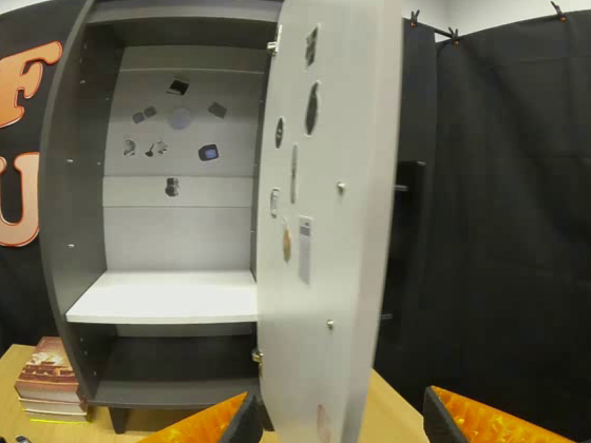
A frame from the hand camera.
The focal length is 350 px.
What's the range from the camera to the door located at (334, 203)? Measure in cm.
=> Roughly 22.8 cm from the viewpoint.
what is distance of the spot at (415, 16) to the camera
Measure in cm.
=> About 117.5 cm.
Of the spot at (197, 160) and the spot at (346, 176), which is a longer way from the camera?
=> The spot at (197, 160) is the farther one.
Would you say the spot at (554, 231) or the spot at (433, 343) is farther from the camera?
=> The spot at (433, 343) is farther.
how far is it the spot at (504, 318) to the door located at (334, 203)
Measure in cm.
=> Somewhere around 106.0 cm.
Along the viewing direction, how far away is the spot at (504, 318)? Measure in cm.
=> 94.5 cm, roughly.
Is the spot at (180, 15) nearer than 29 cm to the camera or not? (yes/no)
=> No
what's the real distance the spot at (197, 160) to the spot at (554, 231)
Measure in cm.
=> 104.7 cm
